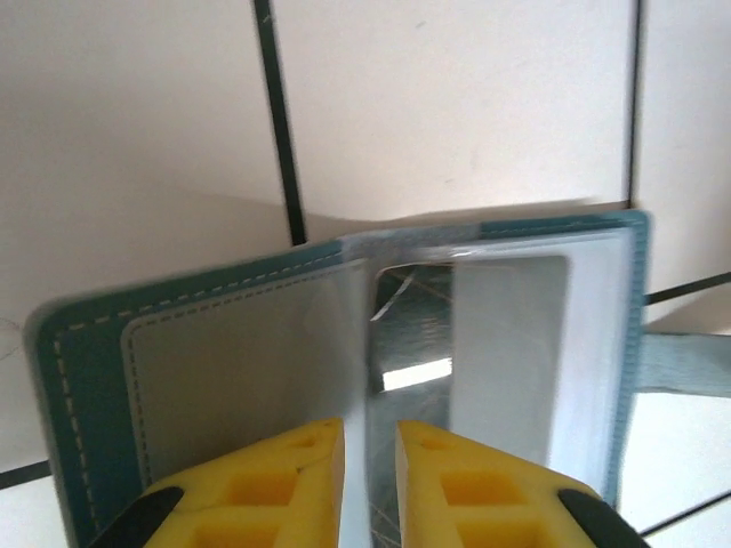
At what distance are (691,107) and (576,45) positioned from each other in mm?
47

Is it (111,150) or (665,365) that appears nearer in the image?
(111,150)

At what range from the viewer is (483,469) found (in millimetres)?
70

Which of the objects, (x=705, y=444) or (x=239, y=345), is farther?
(x=705, y=444)

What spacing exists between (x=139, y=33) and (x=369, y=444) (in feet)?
0.34

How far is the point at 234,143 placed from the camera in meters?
0.10

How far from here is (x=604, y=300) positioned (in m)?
0.14

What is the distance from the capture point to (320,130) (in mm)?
100

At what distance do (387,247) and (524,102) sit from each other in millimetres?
52

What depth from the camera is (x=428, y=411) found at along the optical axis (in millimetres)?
120

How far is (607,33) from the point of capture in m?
0.12

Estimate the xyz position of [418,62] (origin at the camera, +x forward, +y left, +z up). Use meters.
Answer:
(0.104, -0.013, 0.050)

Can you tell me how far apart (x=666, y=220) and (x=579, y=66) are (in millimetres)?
59

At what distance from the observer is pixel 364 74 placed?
101 mm

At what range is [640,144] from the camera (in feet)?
0.43

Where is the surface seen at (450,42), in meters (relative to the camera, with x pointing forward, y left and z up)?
(0.105, -0.020, 0.055)

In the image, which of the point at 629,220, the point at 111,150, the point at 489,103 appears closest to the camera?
the point at 111,150
